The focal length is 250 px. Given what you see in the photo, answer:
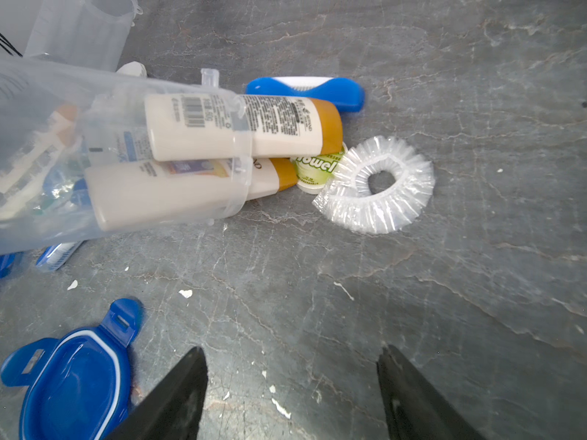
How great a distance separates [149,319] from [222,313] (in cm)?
6.2

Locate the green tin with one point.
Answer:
[319,168]

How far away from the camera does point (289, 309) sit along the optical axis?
0.527 feet

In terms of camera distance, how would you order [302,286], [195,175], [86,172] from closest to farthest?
[86,172] → [195,175] → [302,286]

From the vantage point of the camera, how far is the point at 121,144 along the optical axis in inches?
4.65

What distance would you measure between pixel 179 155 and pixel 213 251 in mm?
81

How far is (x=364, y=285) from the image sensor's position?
155 mm

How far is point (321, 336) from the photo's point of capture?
15.1cm

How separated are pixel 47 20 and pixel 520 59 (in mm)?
447

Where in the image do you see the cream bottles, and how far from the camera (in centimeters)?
(237, 127), 13.7 centimeters

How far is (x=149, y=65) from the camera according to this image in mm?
304

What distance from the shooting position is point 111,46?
0.306 m

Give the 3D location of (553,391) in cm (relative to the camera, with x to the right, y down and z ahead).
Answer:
(12.4, 7.7, 11.8)

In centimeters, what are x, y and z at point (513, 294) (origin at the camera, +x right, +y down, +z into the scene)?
(12.0, 3.8, 13.5)

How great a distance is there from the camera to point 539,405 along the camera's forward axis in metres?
0.118

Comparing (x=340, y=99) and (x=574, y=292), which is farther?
(x=340, y=99)

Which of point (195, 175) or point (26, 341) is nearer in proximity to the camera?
point (195, 175)

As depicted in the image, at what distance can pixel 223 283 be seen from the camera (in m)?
0.177
